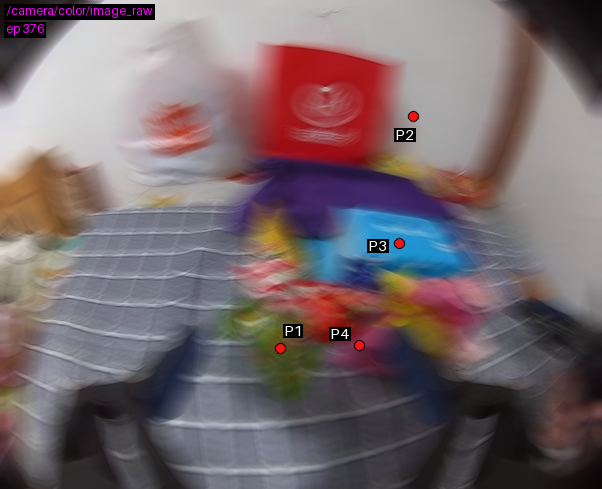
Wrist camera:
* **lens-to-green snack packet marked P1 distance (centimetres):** 15.5
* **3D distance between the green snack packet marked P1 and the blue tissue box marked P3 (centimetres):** 16.1
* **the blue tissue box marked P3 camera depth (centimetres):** 22.7
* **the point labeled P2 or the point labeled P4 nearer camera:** point labeled P4
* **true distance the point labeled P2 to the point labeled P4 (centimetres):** 57.2
